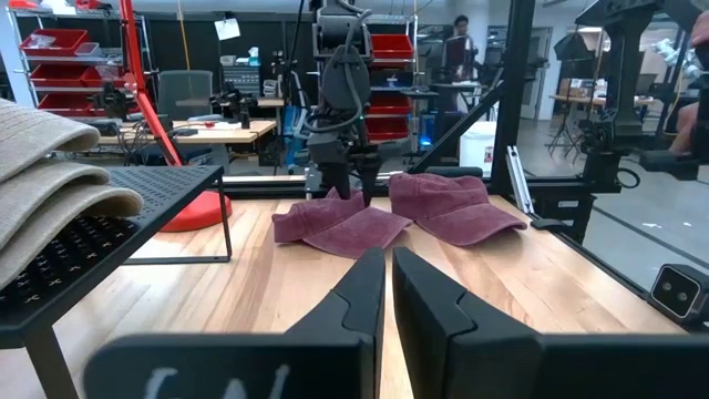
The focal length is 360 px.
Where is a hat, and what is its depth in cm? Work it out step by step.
Position in the image: (449, 206)
Edges: (392, 207), (506, 213)
Size in the image = sqrt((506 - 392)^2 + (213 - 207)^2) = 114 px
Physical size: about 19.1 cm
Depth = focal length * physical size / size in the image = 360 * 19.1 / 114 = 60.3 cm
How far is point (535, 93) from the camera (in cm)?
395.1
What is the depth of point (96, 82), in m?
3.693
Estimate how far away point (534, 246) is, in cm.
55.3
